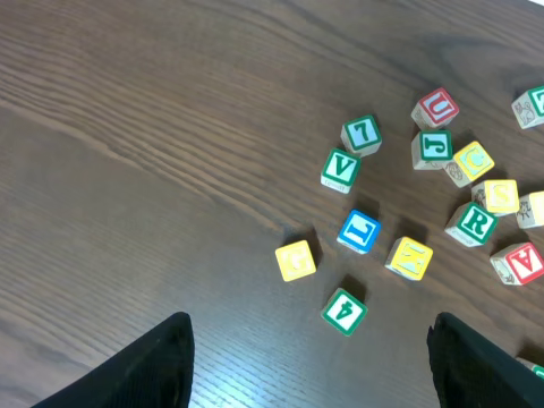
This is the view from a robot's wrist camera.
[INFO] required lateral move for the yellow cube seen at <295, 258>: left
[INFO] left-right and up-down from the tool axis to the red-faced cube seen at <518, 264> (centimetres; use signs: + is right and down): [18.8, 12.0]
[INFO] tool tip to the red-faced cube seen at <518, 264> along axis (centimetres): 20.0
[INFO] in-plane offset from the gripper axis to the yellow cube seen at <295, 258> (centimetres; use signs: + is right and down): [-1.2, 11.7]
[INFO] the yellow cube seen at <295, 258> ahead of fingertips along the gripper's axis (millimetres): 204
